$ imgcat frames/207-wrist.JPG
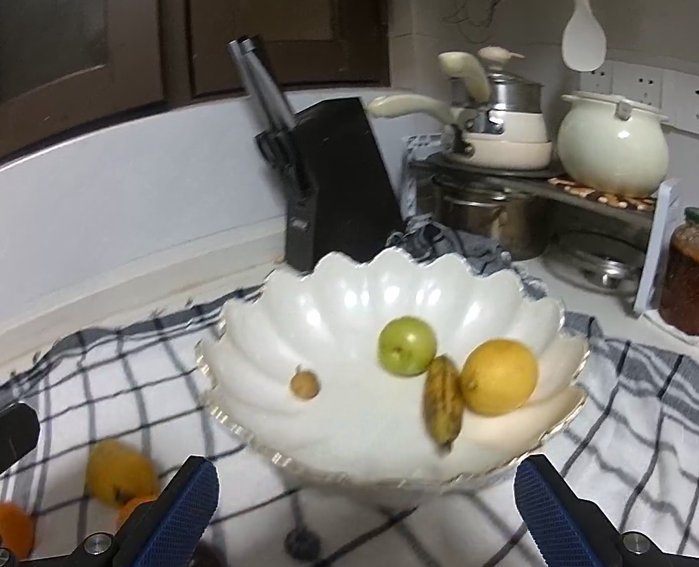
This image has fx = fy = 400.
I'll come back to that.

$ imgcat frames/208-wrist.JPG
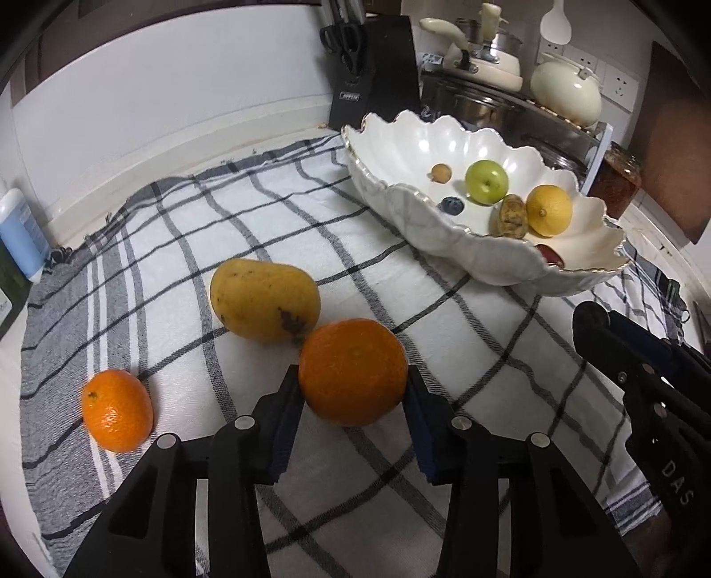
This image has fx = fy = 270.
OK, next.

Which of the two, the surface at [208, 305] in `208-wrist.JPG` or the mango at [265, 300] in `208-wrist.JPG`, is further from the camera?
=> the surface at [208, 305] in `208-wrist.JPG`
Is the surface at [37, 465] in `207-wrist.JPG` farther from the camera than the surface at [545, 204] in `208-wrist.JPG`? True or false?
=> true
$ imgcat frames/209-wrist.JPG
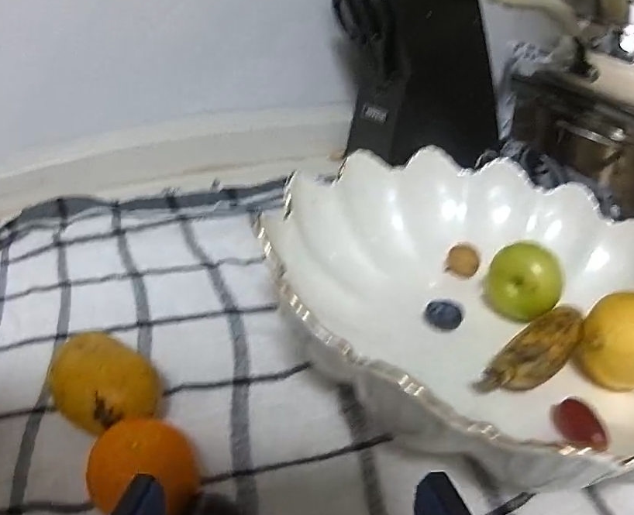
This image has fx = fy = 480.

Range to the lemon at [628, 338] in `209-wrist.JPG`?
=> about 20.6 cm
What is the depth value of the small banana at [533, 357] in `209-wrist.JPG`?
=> about 21.2 cm
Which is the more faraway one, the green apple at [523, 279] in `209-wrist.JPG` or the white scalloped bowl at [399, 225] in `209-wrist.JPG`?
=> the white scalloped bowl
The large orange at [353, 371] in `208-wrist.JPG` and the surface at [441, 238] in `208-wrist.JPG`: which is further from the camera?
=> the surface at [441, 238] in `208-wrist.JPG`
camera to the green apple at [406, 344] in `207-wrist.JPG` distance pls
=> about 30.8 cm
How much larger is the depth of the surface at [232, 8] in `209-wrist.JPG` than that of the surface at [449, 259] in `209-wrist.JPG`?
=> about 12.7 cm
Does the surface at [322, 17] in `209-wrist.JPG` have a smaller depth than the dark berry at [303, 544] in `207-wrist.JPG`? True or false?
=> false
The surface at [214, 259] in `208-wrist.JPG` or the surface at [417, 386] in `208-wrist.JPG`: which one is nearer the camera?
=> the surface at [417, 386] in `208-wrist.JPG`
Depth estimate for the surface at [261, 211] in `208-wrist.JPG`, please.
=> about 23.9 cm
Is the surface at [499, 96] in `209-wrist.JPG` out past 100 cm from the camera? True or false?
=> false
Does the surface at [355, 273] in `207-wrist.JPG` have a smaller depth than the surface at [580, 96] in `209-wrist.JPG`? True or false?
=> true
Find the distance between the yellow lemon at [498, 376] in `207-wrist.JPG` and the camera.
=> about 25.4 cm
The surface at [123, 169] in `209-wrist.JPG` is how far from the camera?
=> about 47.2 cm
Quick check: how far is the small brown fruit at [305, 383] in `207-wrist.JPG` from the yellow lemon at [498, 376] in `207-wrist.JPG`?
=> about 14.5 cm
